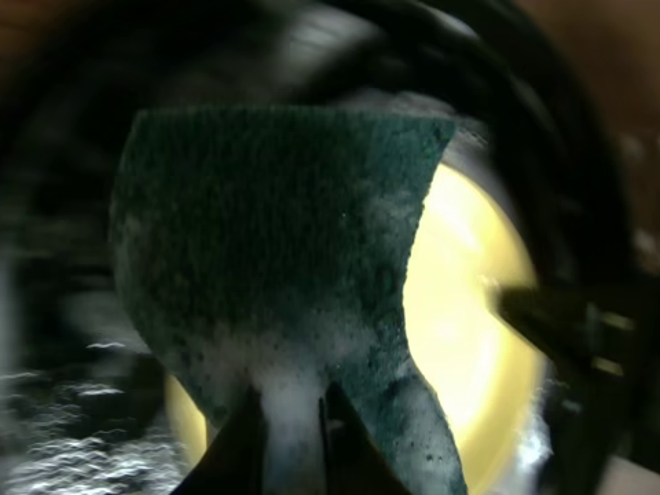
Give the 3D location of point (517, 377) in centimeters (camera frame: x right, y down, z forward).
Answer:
(10.5, 7.3, 26.0)

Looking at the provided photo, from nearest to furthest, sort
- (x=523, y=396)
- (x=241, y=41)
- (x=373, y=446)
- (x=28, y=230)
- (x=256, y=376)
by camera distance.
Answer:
(x=373, y=446) < (x=256, y=376) < (x=28, y=230) < (x=241, y=41) < (x=523, y=396)

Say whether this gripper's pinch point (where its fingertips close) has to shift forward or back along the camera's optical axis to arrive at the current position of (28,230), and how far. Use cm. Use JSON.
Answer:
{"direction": "forward", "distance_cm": 6.6}

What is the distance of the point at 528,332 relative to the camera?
0.785ft

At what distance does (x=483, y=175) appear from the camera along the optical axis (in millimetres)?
254

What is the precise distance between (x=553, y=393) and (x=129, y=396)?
23.5 centimetres

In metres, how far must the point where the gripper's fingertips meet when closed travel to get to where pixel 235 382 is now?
0.015

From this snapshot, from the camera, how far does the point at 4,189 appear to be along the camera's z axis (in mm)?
157

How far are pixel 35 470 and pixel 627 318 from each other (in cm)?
24.9

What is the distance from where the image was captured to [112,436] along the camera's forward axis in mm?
173

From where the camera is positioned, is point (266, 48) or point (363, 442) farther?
point (266, 48)

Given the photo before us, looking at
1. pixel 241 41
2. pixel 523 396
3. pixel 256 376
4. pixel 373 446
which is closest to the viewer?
pixel 373 446

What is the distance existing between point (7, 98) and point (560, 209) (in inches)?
11.33

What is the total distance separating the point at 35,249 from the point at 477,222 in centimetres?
20.9

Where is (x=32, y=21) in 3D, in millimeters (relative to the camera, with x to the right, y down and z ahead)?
(-115, -87, 161)

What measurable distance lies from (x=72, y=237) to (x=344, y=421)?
0.469 feet

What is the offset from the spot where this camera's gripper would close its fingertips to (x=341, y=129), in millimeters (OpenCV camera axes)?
(12, -61, 8)

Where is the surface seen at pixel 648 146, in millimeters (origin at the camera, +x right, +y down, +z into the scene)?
(215, -69, 320)

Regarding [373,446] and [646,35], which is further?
[646,35]

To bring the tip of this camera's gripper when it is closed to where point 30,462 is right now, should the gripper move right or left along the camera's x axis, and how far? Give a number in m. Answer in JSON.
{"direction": "left", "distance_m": 0.106}

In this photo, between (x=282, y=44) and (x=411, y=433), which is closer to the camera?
(x=411, y=433)

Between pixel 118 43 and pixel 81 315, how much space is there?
0.110 m

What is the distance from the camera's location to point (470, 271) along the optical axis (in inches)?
9.86

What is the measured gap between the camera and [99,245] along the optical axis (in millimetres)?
171

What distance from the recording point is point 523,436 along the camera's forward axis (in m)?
0.263

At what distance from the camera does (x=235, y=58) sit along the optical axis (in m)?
0.195

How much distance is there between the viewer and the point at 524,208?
26.7 centimetres
